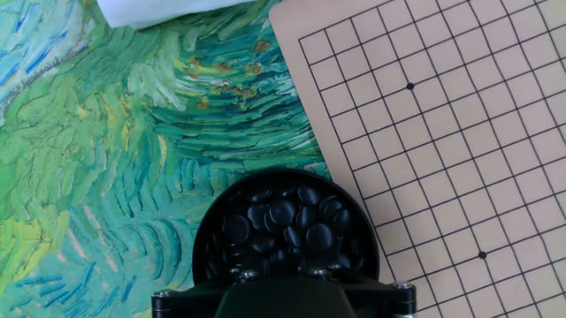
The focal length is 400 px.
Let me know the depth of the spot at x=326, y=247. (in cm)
28.4 centimeters
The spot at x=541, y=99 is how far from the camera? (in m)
0.311 meters
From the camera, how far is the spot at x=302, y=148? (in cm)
32.7 centimeters
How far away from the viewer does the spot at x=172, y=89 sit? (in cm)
34.1 centimeters
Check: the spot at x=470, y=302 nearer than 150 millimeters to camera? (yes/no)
No
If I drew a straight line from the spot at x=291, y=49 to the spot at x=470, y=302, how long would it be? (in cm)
24.5 centimeters
